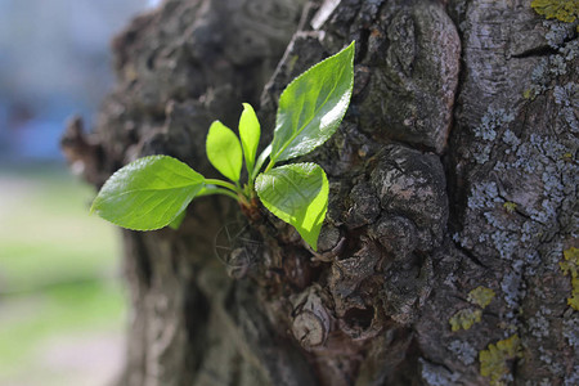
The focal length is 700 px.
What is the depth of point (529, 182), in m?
0.206
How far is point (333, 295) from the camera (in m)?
0.209
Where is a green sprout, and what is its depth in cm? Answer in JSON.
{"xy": [228, 155], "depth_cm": 21.0}
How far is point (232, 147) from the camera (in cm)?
20.9
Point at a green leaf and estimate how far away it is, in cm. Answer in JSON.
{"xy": [313, 106], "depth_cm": 19.7}
